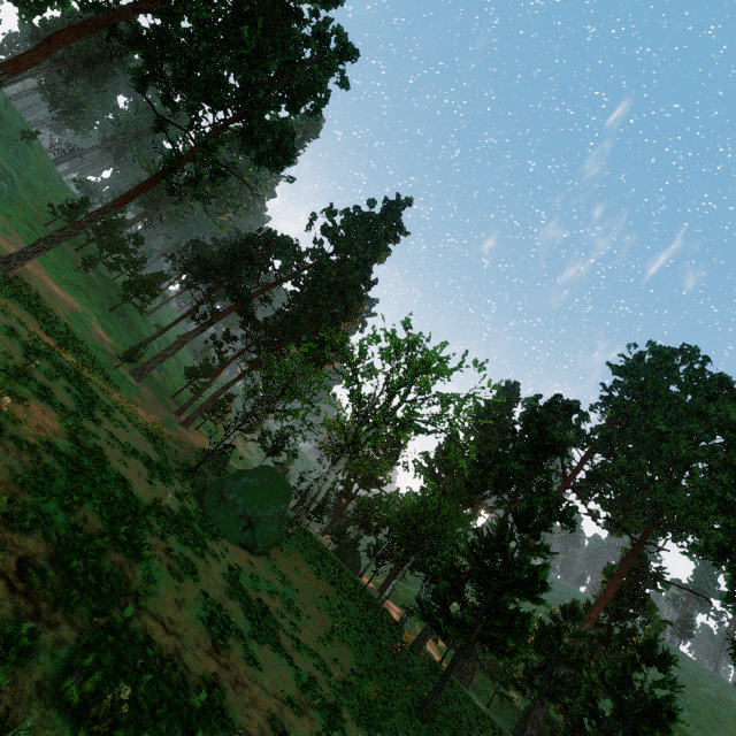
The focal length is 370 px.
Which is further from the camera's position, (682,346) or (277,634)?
(682,346)

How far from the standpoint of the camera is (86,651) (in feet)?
25.0

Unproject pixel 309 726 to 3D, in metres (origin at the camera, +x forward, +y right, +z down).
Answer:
(12.38, -1.95, 12.05)

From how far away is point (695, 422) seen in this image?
4159 centimetres

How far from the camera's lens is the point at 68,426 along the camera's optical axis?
1521 cm

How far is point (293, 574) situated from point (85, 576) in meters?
18.1

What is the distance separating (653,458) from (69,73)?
104708 mm

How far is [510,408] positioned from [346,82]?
5262 cm

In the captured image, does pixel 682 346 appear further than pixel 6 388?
Yes

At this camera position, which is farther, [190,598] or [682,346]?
[682,346]

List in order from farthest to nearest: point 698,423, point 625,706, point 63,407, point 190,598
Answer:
1. point 698,423
2. point 625,706
3. point 63,407
4. point 190,598

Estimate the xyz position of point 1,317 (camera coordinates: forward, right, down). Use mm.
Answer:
(19438, -19346, -2642)

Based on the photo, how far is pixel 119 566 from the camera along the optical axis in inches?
425

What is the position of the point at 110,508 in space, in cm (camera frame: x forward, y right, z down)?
(1261, -881, 483)

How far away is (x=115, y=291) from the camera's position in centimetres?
5606

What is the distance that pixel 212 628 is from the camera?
12.4 metres

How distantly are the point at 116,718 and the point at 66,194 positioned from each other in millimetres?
84271

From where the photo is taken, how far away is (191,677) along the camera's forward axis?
9.77 m

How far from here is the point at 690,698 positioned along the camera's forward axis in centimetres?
6019

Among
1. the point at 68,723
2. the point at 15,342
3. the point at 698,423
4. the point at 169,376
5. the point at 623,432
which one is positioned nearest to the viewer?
the point at 68,723

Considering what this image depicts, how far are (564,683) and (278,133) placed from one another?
48.4 m

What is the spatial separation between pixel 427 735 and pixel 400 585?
52.8 metres

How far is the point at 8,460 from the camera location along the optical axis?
33.0 ft
